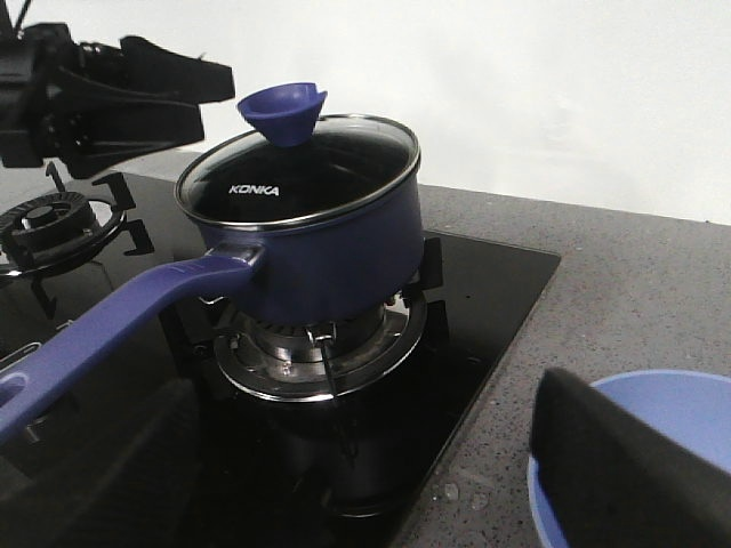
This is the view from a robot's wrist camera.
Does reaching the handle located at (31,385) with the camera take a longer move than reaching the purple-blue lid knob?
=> no
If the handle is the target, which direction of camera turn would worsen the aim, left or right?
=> right
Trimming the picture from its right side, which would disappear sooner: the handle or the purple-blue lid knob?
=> the purple-blue lid knob
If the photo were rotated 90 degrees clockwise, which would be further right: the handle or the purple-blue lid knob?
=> the purple-blue lid knob
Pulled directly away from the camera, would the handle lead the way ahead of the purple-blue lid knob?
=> no
